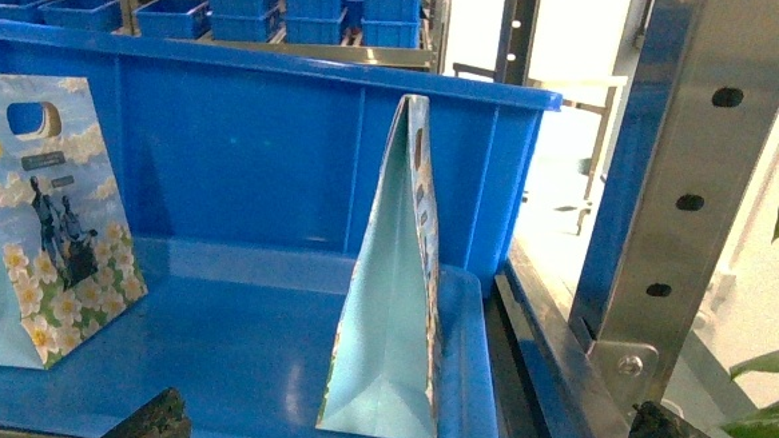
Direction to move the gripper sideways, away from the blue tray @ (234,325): right.
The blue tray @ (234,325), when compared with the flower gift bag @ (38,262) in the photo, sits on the right.
